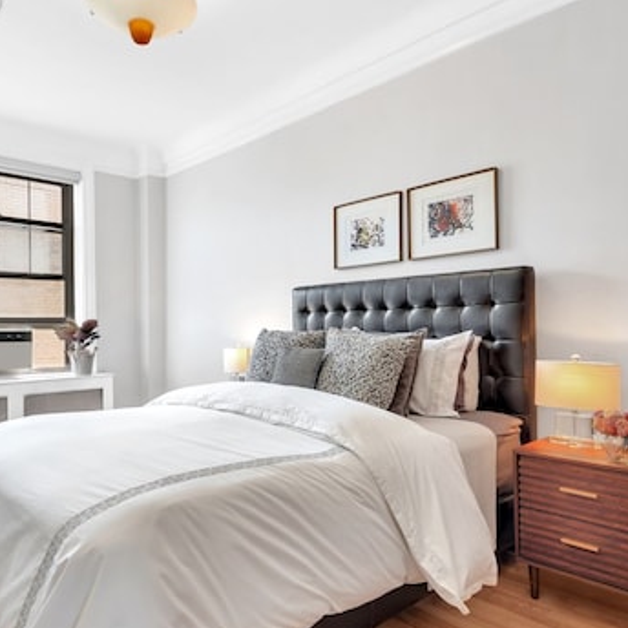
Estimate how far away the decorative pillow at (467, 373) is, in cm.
257.0
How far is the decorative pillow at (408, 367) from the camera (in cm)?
244.9
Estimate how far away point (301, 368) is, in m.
2.713
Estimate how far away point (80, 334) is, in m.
4.703
